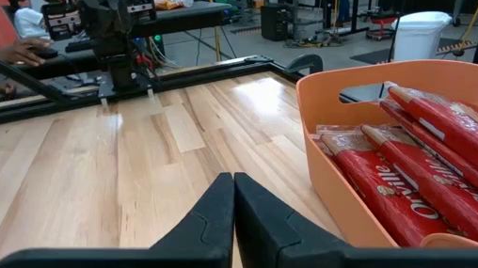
Where does the popcorn bag at (473, 213) lie vertically with respect to the gripper's line of approach, according to the wrist camera? Tell me briefly. Offset is 5.6 centimeters down.
Estimate how much forward motion is left before the fingertips draw level with the popcorn bag at (473, 213). Tell me briefly. 5.9 centimeters.
What is the forward (approach-axis) distance from the jaw tips to the orange basket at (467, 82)? Tell me briefly. That'd be 21.6 centimeters.
Identify whether the popcorn bag at (473, 213) is left or right of the gripper in the image. Tell me briefly. Hmm, right.
